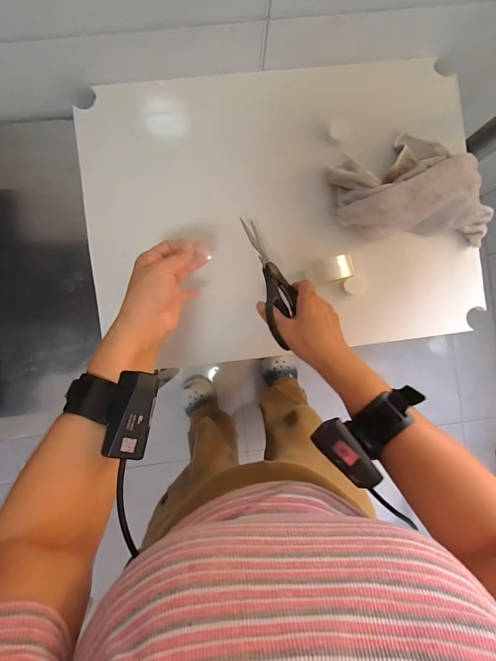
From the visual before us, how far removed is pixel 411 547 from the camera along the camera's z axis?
237mm

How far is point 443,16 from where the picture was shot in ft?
2.065

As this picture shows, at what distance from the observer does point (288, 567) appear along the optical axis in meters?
0.223

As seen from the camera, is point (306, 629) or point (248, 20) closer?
point (306, 629)

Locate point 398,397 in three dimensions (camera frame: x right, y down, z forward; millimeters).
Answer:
(144, 63, 340)

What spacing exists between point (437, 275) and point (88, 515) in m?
0.559

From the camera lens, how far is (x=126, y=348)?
33.2 centimetres

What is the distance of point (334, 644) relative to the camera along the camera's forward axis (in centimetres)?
18.4

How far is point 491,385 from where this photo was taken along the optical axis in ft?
4.374

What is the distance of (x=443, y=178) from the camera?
487mm

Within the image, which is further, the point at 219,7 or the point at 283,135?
the point at 283,135

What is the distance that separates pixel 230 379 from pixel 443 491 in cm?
98.7

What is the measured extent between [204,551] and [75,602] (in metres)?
0.114

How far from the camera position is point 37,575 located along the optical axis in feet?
0.840

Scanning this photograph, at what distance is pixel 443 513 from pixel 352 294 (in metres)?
0.296

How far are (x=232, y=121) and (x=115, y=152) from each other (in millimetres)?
192

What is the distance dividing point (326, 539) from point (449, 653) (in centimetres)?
8.1

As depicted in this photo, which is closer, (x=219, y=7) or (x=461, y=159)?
(x=219, y=7)

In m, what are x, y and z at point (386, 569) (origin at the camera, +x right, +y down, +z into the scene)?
(0.085, 0.146, 0.221)

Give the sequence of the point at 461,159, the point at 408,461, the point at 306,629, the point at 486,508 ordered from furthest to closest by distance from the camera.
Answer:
the point at 461,159
the point at 408,461
the point at 486,508
the point at 306,629

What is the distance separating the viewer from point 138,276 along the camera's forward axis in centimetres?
35.5

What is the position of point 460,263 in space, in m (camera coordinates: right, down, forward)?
(0.322, -0.102, 0.537)

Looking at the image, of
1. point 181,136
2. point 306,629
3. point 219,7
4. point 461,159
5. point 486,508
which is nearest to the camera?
point 306,629
